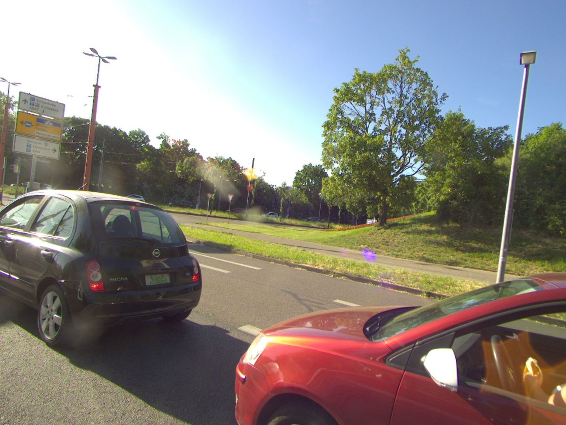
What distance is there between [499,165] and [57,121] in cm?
2751

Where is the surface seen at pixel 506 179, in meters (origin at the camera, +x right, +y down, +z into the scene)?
(13.00, -1.84, 19.95)

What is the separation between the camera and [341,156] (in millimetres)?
23279

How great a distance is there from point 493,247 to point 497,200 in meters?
3.64

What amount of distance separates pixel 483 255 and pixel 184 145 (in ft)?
236

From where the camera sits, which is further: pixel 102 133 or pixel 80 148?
pixel 102 133

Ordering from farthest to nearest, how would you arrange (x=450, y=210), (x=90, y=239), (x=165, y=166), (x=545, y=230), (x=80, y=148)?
(x=165, y=166) > (x=80, y=148) > (x=450, y=210) > (x=545, y=230) > (x=90, y=239)

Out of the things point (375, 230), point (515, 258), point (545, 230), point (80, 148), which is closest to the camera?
point (515, 258)

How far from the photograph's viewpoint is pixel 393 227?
23.4 metres

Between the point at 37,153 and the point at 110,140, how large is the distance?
4865 cm

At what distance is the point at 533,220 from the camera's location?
57.4 ft

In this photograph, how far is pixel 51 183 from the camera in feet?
212

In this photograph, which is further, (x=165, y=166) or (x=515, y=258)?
(x=165, y=166)

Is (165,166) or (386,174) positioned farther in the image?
(165,166)

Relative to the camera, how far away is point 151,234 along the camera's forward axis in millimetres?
3946

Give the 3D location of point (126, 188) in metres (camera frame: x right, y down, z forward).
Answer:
(-30.83, -4.44, 70.16)

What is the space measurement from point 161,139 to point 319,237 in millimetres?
59676

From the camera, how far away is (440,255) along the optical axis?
55.3 ft

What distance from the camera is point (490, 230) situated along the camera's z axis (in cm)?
1890

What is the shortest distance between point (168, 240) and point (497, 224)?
19956 mm

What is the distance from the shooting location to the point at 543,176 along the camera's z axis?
1882 cm

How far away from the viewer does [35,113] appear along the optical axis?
20532 mm

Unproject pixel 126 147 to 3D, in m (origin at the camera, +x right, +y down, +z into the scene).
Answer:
(-28.58, -11.37, 65.17)
